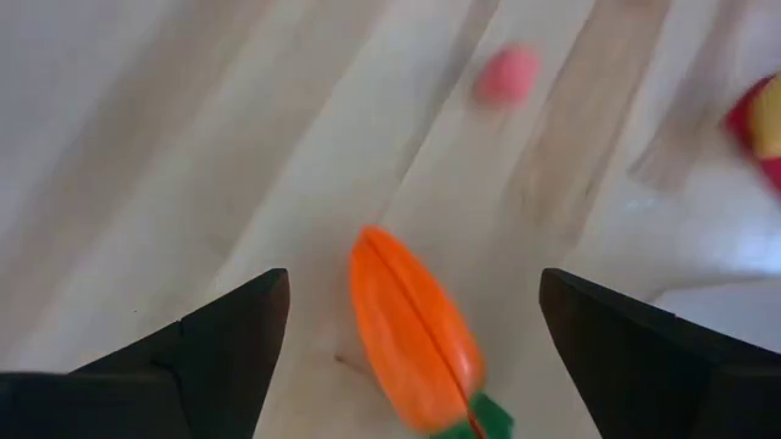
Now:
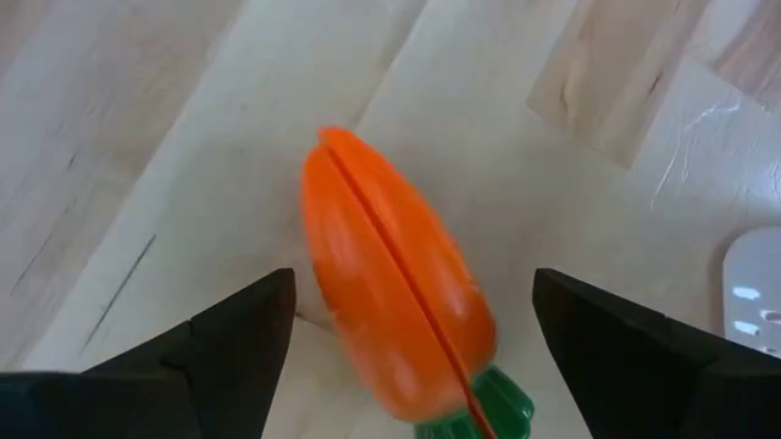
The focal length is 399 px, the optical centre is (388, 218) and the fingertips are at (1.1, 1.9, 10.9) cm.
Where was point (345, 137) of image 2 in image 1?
[380, 231]
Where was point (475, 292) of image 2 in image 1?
[473, 341]
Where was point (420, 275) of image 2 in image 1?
[435, 328]
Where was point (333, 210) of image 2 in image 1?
[374, 282]
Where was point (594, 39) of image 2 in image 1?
[546, 157]
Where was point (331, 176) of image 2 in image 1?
[370, 258]
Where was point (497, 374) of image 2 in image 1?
[488, 399]
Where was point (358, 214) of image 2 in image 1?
[390, 284]
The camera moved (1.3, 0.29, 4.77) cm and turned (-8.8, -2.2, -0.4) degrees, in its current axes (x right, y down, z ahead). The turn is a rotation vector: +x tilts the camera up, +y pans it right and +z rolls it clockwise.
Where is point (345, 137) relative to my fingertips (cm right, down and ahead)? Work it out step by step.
Same point in image 1: (380, 231)
Lens distortion: small
Corrected for the turn = (380, 231) rotated by (8.8, 2.2, 0.4) degrees = (395, 169)
Shift in x = 395 - 345 = 50 px
Pixels from centre = 395 - 388 = 7 px
Depth = (focal length * move right - pixels from centre * move ahead) / shift = (399 * 1.3 - 7 * 4.77) / 50 = (518.7 - 33.39) / 50 = 485.31 / 50 = 9.7 cm
Right of the camera = (x - centre x) * depth / focal length = (345 - 388) * 9.7 / 399 = -1.0 cm
Down from the camera = (y - centre y) * depth / focal length = (137 - 218) * 9.7 / 399 = -2.0 cm
From the fingertips = (right, down, depth) - fingertips = (-1.0, -2.0, 9.7) - (1.1, 1.9, 10.9) = (-2.1, -3.9, -1.2) cm
Between the fingers? no
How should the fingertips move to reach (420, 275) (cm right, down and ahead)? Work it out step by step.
Same point in image 1: (435, 328)
Lens distortion: small
Corrected for the turn = (435, 328) rotated by (8.8, 2.2, 0.4) degrees = (448, 265)
Shift in x = 448 - 420 = 28 px
Pixels from centre = 448 - 388 = 60 px
Depth = (focal length * move right - pixels from centre * move ahead) / shift = (399 * 1.3 - 60 * 4.77) / 28 = (518.7 - 286.2) / 28 = 232.5 / 28 = 8.3 cm
Right of the camera = (x - centre x) * depth / focal length = (420 - 388) * 8.3 / 399 = 0.7 cm
Down from the camera = (y - centre y) * depth / focal length = (275 - 218) * 8.3 / 399 = 1.2 cm
From the fingertips = (right, down, depth) - fingertips = (0.7, 1.2, 8.3) - (1.1, 1.9, 10.9) = (-0.4, -0.7, -2.6) cm
Between the fingers? maybe
